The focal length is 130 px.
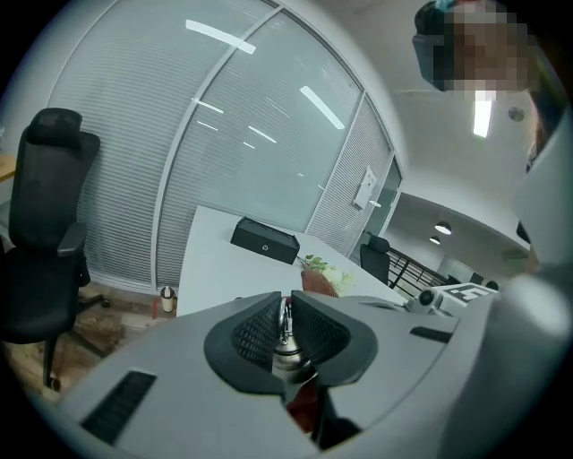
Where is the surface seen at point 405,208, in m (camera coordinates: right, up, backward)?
(2.611, 0.384, -2.379)

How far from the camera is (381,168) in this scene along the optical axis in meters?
1.53

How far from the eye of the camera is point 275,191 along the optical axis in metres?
0.92

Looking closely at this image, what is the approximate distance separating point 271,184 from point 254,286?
71.7 centimetres

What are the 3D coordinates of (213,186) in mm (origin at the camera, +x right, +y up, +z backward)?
(-414, 230, -707)

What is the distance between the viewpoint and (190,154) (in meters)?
0.58

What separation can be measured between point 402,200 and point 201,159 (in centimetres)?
345.9

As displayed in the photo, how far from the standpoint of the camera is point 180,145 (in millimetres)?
535

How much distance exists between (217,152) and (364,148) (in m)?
1.42

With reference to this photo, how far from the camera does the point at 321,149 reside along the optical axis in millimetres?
966

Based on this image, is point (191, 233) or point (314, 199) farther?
point (314, 199)

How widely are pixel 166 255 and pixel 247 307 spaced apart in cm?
97.0

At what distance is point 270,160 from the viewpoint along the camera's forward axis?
0.81 m

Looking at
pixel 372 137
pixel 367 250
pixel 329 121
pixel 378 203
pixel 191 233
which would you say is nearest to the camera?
pixel 191 233

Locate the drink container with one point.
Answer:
(285, 359)

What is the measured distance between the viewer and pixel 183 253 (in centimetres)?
74.4

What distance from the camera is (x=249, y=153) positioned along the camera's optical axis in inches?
28.90

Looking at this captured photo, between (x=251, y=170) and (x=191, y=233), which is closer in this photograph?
(x=191, y=233)
